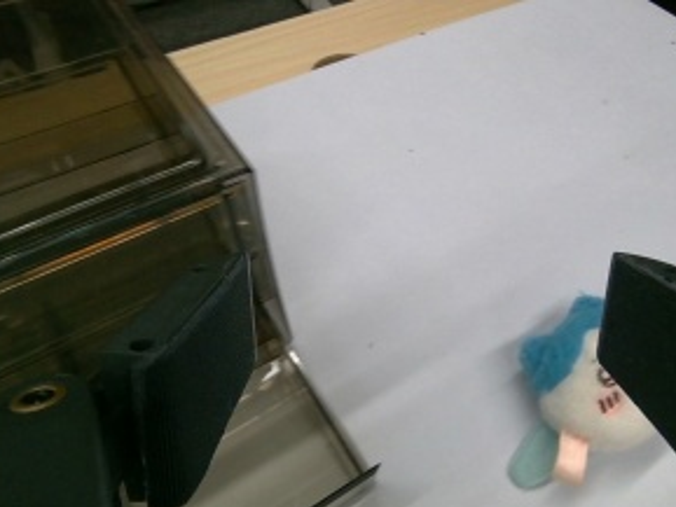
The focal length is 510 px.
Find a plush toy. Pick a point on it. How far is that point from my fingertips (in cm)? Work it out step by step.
Where the fingertips would meet: at (438, 314), depth ≈ 11.4 cm
Plush toy: at (592, 419), depth ≈ 18.4 cm
Forward = object depth − fingertip depth = 18.4 − 11.4 = 7.0 cm
Right of the fingertips ≈ 6.2 cm
Down from the fingertips ≈ 4.3 cm
Straight-line distance = √(forward² + right² + down²) = √(7.0² + 6.2² + 4.3²) = 10.3 cm
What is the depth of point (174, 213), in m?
0.134
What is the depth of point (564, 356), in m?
0.194
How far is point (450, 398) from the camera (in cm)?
21.3
